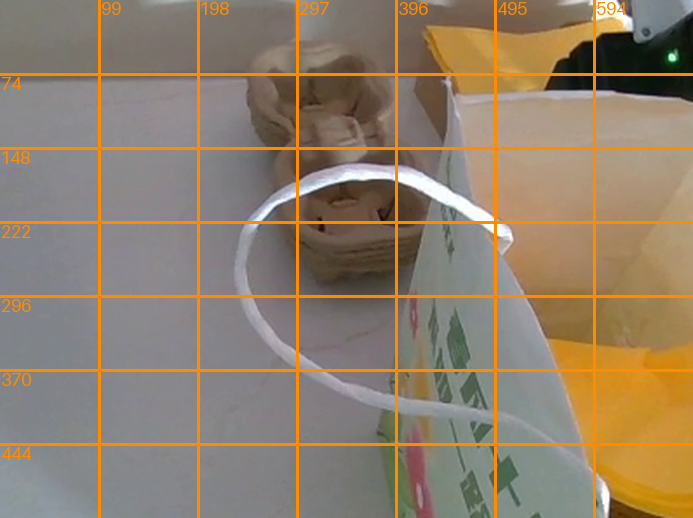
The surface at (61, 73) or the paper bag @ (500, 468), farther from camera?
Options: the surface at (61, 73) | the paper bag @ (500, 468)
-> the surface at (61, 73)
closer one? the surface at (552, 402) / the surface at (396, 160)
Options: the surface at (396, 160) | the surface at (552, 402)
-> the surface at (552, 402)
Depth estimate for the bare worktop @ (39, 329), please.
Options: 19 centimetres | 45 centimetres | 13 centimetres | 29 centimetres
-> 45 centimetres
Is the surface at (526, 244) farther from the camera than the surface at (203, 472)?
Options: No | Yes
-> No
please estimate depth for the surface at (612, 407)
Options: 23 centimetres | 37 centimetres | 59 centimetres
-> 23 centimetres
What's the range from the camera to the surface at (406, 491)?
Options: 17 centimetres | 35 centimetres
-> 35 centimetres
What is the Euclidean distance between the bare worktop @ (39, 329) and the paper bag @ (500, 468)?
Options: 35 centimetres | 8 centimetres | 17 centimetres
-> 35 centimetres
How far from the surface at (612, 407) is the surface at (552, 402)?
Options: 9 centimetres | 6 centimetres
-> 9 centimetres
